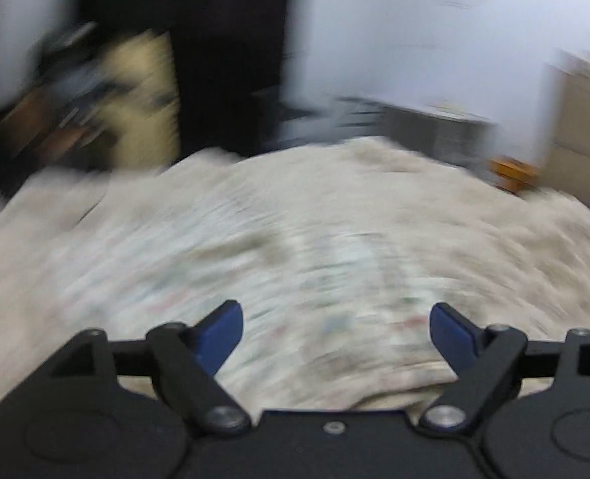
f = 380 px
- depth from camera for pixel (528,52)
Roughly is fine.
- around 6 ft
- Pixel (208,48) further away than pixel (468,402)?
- yes
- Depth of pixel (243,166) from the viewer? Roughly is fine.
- around 4 ft
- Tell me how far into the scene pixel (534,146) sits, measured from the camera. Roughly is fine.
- around 6 ft
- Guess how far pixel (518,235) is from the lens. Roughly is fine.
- around 2 ft
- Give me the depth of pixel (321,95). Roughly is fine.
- around 9 ft
